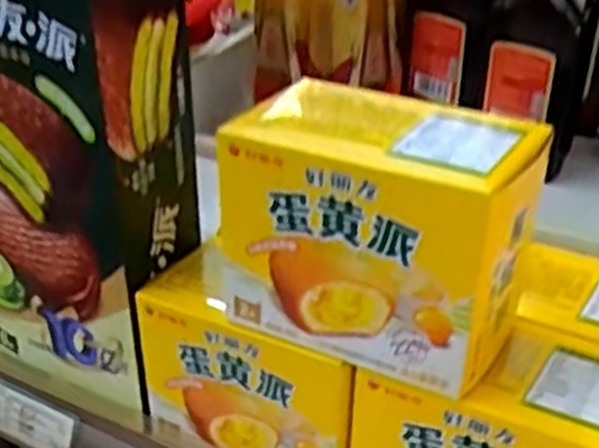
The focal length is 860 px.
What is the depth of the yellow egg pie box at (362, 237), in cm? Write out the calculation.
Opposite edges: (217, 171), (531, 235)
True size ≈ 12.7 cm
Apparent size = √((531 - 217)² + (235 - 171)²) = 320 px
Distance from the camera = focal length × true size / apparent size = 860 × 12.7 / 320 = 34.1 cm
